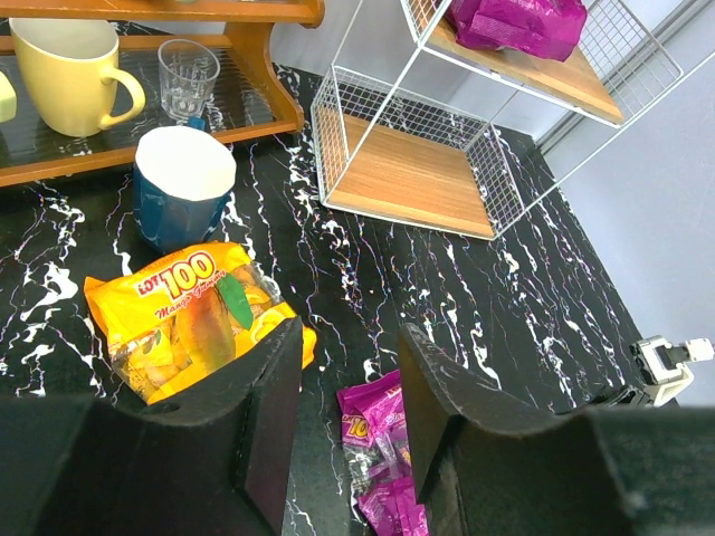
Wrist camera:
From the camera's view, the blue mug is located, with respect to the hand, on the left.
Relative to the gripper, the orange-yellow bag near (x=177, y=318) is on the left.
